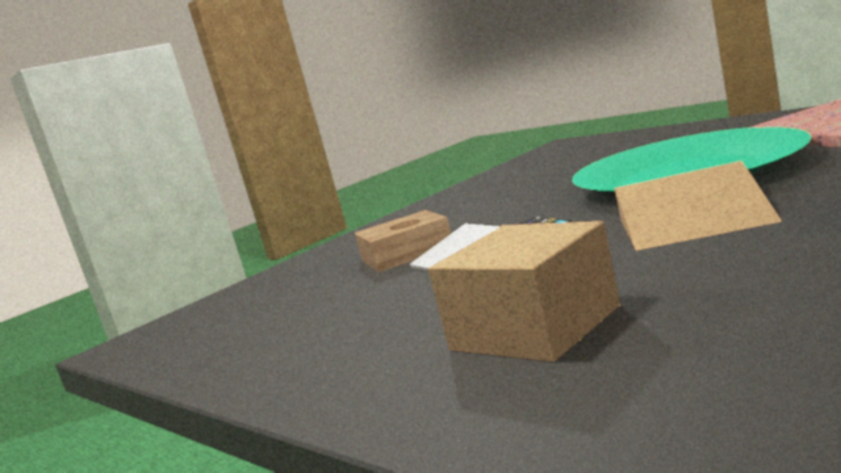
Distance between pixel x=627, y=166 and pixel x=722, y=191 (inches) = 9.1
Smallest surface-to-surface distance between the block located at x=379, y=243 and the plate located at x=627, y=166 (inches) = 5.5
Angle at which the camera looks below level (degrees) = 13
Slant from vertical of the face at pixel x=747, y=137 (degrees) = 69
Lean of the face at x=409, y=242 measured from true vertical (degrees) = 0
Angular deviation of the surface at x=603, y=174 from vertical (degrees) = 69
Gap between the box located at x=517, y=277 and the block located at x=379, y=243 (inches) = 7.9
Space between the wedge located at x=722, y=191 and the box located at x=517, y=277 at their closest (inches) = 4.1
